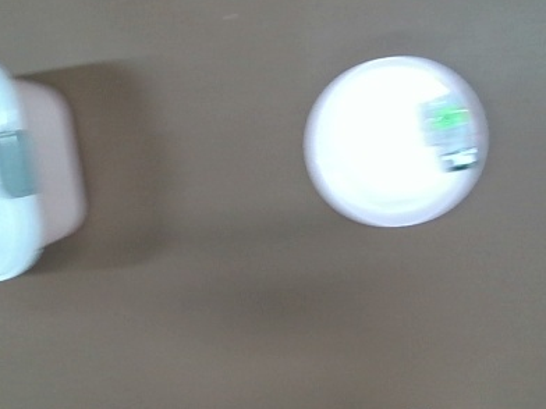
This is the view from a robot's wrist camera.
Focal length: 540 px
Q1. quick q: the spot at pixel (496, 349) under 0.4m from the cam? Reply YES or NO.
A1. NO

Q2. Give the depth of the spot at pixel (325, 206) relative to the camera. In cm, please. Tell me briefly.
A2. The camera is separated from the spot at pixel (325, 206) by 63.2cm.

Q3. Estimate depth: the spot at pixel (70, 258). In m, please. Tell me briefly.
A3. The camera is separated from the spot at pixel (70, 258) by 0.718m.

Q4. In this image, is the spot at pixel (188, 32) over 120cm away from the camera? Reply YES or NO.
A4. NO

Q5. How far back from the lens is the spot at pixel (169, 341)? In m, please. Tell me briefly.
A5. The estimated depth of the spot at pixel (169, 341) from the camera is 0.704m.

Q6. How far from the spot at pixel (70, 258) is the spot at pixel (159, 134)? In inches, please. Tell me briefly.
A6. distance from the spot at pixel (159, 134) to the spot at pixel (70, 258) is roughly 8.3in

